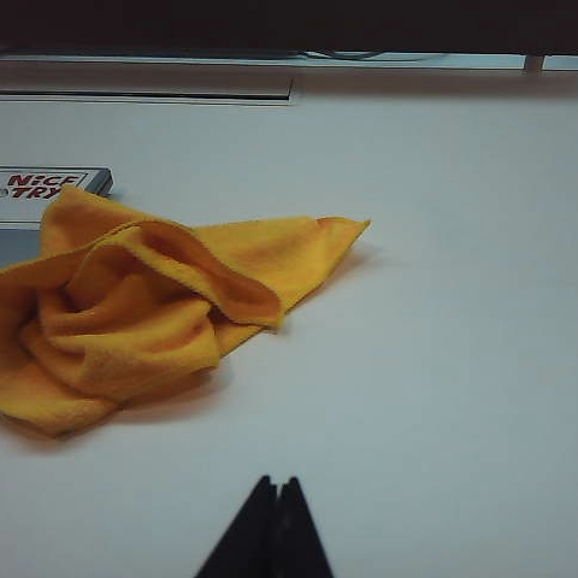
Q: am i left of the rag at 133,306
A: no
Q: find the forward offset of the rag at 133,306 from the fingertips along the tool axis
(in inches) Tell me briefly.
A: 6.8 inches more.
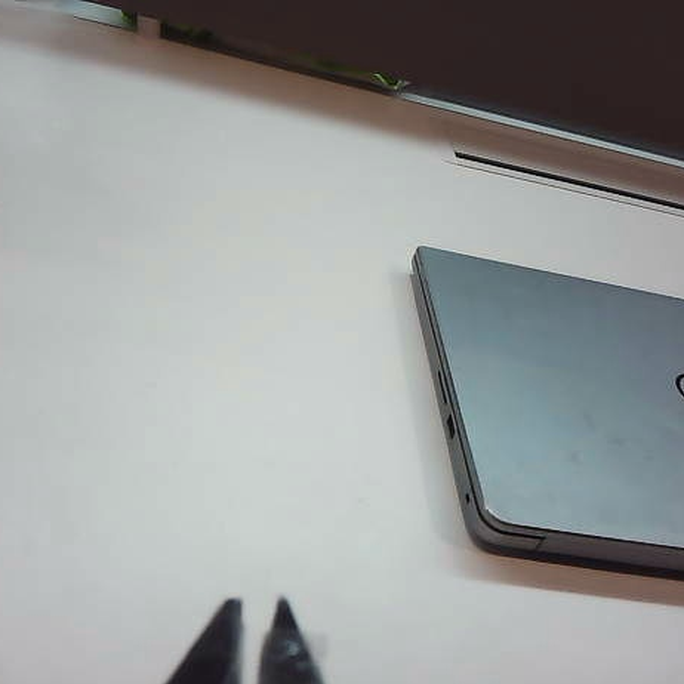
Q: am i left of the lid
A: yes
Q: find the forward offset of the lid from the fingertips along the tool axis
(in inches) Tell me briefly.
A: 9.2 inches more.
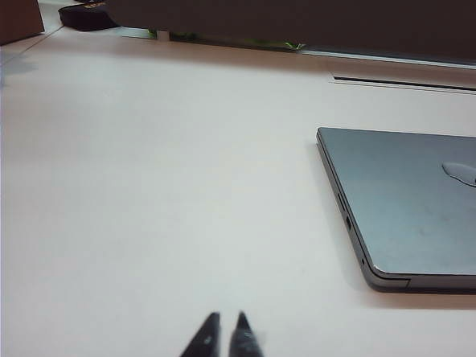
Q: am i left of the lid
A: yes
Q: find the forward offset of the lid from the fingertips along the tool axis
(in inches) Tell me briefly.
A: 8.4 inches more.
